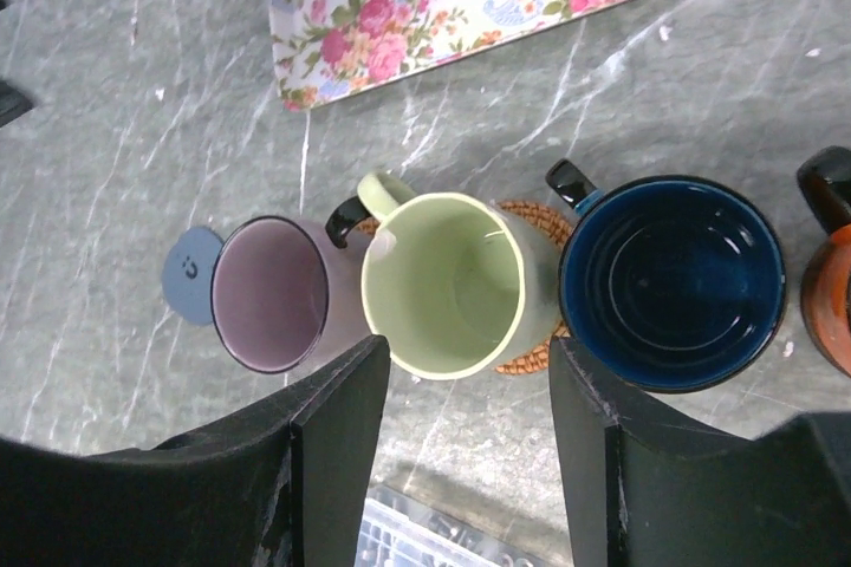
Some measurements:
> If the image gets a direction arrow showing which way the gripper must move to reach the navy blue mug near (671, 268), does it point left or right?
Right.
> If this camera image were flipped horizontally once, which side of the navy blue mug near (671, 268) would the glossy mauve-grey ceramic mug near (285, 282) be on: left or right?
Right.
